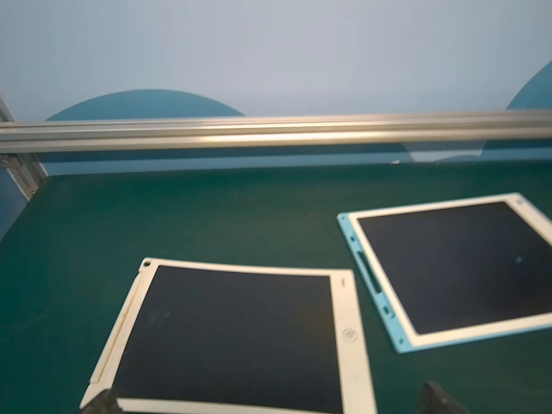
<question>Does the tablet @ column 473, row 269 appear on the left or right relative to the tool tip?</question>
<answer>Confirmed: right.</answer>
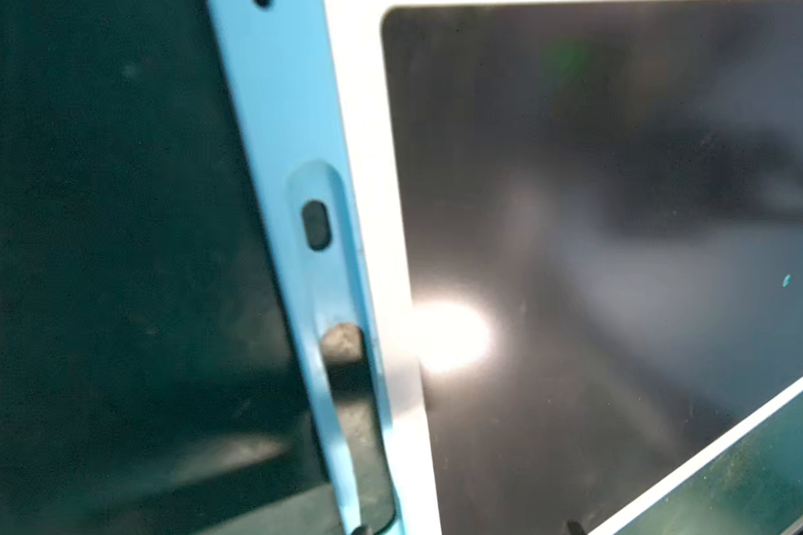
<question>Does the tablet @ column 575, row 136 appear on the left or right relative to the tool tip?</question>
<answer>Confirmed: right.</answer>
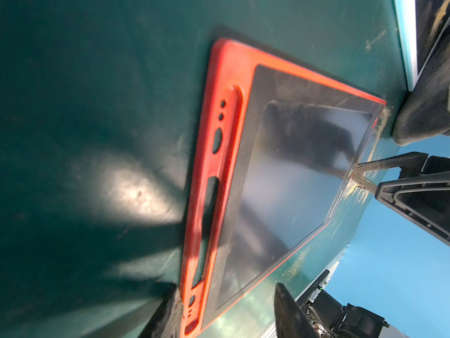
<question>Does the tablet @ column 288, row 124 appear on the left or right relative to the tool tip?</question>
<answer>Confirmed: right.</answer>
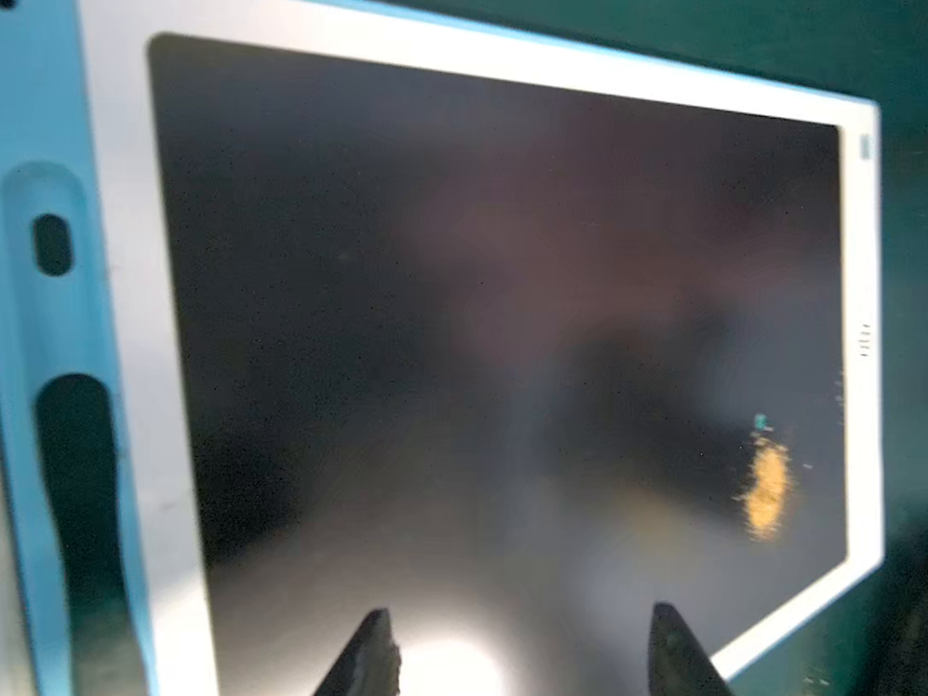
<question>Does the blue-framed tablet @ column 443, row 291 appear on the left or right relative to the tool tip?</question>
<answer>Confirmed: left.</answer>
